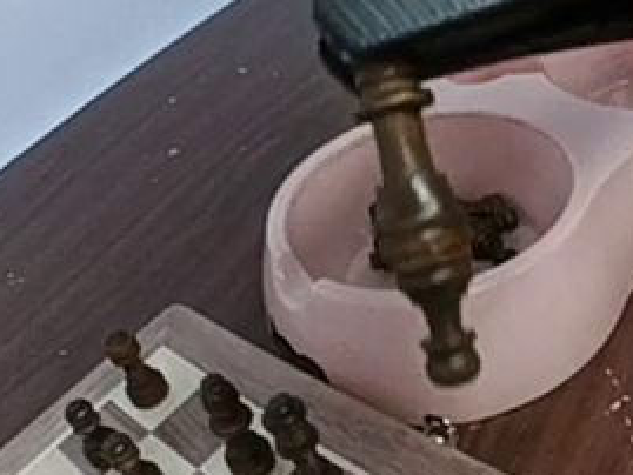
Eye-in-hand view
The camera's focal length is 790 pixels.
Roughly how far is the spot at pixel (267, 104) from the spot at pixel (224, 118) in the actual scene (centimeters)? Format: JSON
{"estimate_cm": 3.1}

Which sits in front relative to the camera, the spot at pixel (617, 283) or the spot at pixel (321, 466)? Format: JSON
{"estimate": "spot at pixel (321, 466)"}

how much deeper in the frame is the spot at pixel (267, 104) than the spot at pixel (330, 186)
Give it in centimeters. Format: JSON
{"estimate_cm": 17.8}

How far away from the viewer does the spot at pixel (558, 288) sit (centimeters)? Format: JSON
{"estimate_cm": 27.6}

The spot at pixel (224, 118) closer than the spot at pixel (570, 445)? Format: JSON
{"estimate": false}

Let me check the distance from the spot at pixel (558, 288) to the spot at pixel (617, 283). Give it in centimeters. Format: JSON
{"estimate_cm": 4.0}

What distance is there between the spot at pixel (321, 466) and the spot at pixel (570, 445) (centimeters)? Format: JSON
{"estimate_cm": 9.2}

